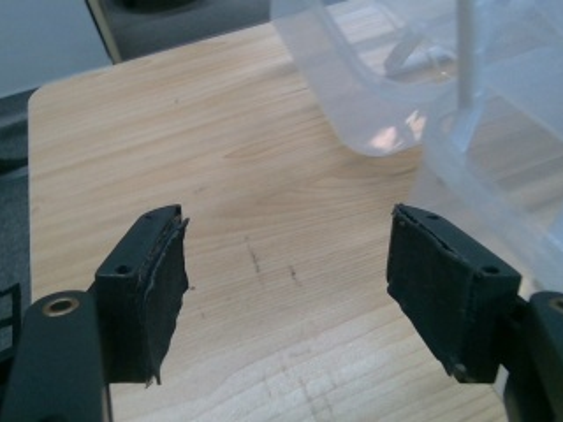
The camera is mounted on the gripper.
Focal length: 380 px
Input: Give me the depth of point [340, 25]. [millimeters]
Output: approx. 424 mm
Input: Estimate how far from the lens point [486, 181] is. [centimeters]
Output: approx. 17 cm
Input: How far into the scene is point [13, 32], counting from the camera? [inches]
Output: approx. 42 in
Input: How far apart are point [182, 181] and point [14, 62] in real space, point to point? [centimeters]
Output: approx. 123 cm
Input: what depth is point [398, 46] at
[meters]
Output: approx. 0.40 m
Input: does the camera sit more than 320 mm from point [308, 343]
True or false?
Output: false
